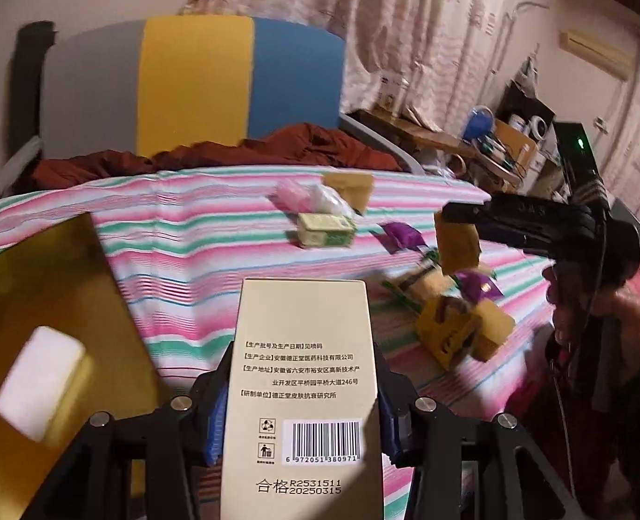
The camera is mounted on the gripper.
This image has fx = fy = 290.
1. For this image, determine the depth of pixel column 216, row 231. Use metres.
approximately 0.33 metres
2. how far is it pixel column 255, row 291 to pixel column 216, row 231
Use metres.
approximately 0.25 metres
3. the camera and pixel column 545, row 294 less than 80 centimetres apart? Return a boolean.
true
